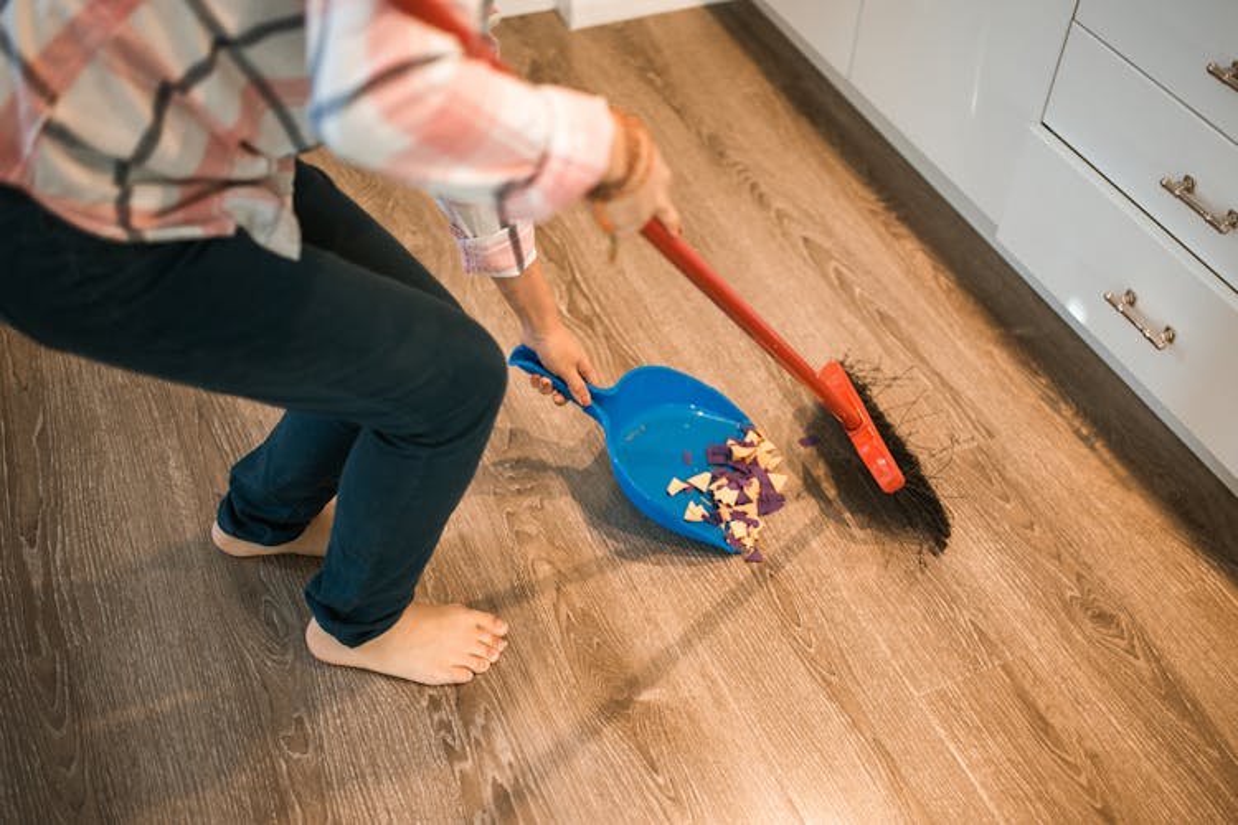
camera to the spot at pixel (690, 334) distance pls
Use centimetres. 211.5
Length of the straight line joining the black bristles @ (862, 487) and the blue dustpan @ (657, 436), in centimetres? 24.3
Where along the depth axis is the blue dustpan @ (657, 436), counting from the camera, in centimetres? 193.7
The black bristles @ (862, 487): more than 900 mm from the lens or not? Yes.
